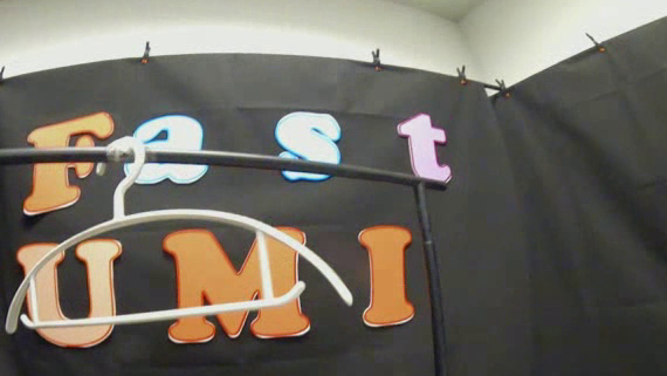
depth from camera for the surface at column 349, row 226
I need it in centimetres. Just the number. Answer: 107.5
depth from camera for the surface at column 308, row 268
I need it in centimetres. Just the number. Answer: 98.5
depth from camera for the surface at column 394, row 130
I need it in centimetres. Just the number. Answer: 121.9
depth from camera for the surface at column 314, row 50
I need it in centimetres. Just the number. Answer: 183.3
depth from camera for the surface at column 84, row 359
I need it in centimetres. Just the number. Answer: 72.0
depth from camera for the surface at column 169, row 185
I need it in centimetres. Just the number. Answer: 97.3
In the actual world, the surface at column 394, row 130 is how far from the surface at column 308, row 268 in centimetres? Just the number. Answer: 58.7
Give the depth of the surface at column 430, row 335 relative to the camera. I need it in centimetres. Just the number. Answer: 100.5
